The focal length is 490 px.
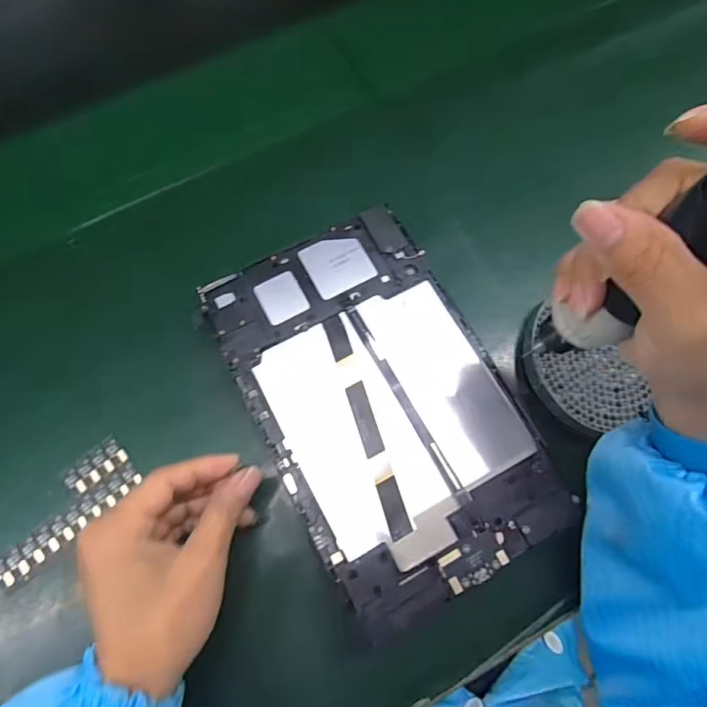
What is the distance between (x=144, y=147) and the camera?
0.401 metres

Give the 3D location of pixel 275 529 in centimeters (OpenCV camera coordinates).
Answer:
(-5.1, 11.5, 32.5)

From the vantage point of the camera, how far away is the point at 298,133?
42.0 cm

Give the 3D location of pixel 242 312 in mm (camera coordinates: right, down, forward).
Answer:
(-74, -27, 327)

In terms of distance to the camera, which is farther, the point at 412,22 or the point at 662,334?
the point at 412,22

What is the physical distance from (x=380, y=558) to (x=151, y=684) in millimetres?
127

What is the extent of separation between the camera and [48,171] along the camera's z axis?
0.383 meters

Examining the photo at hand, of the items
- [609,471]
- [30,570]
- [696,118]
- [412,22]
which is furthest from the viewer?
[412,22]

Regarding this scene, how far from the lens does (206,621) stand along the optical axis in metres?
0.242

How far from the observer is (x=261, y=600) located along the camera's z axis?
0.312 metres

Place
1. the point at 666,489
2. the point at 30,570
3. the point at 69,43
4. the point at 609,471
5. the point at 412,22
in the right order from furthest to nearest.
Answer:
the point at 69,43
the point at 412,22
the point at 30,570
the point at 609,471
the point at 666,489

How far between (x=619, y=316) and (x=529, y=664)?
373 mm

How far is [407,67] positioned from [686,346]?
1.239ft

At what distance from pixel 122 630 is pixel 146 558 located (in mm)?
31

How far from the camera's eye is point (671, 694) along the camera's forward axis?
0.274m

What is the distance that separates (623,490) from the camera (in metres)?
0.247

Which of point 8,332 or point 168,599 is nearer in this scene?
point 168,599

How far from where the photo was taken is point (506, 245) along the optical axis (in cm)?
35.5

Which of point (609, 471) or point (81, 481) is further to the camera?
point (81, 481)

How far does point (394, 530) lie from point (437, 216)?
0.235 m

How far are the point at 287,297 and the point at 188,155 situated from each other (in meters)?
0.168

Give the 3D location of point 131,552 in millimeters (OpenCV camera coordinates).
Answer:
(-103, 92, 229)

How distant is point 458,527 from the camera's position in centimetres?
29.0
